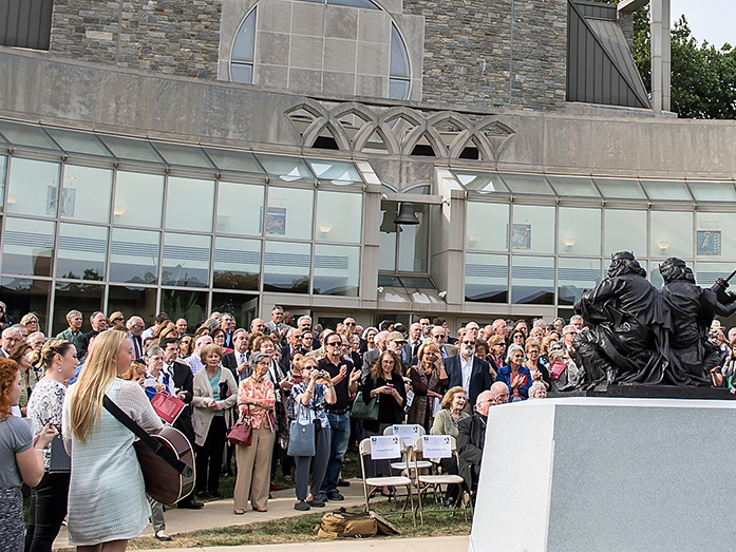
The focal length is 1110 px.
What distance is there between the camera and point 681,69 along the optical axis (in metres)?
43.1

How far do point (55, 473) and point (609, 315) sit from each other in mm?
3601

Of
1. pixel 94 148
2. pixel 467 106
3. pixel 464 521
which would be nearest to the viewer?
pixel 464 521

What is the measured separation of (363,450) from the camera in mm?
11634

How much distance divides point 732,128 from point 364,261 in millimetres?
9789

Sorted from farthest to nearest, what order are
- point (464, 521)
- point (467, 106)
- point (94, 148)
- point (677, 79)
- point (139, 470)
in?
point (677, 79)
point (467, 106)
point (94, 148)
point (464, 521)
point (139, 470)

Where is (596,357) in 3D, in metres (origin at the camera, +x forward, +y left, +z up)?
(7.35, -1.53, -0.55)

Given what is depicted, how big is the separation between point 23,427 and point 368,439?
6.21 meters

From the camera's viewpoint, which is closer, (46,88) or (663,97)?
(46,88)

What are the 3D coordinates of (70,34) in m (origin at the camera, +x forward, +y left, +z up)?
(28.07, 7.01, 5.80)

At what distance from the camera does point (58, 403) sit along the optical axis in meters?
6.44

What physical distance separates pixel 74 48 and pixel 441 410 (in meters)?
18.9

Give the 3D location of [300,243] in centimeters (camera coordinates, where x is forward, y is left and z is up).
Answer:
(2326, 134, 67)

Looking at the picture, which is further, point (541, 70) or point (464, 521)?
point (541, 70)

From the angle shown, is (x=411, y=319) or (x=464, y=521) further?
(x=411, y=319)

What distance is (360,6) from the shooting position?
2930cm

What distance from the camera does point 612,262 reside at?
7.77 metres

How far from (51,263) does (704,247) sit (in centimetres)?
1372

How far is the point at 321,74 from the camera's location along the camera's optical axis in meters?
28.8

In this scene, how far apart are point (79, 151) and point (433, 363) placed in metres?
11.2

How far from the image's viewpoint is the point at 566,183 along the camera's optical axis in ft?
82.1

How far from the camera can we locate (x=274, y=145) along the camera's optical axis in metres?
24.7

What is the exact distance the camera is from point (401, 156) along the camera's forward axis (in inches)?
976
